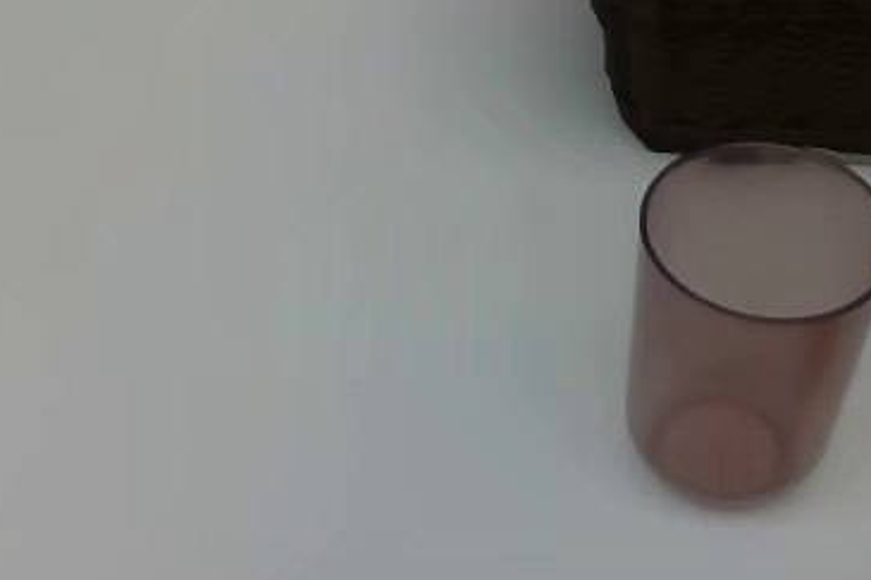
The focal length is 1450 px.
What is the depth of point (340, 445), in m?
0.47
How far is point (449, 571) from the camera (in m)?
0.44
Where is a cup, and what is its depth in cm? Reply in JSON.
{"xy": [764, 266], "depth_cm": 44.0}
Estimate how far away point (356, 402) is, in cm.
47.9
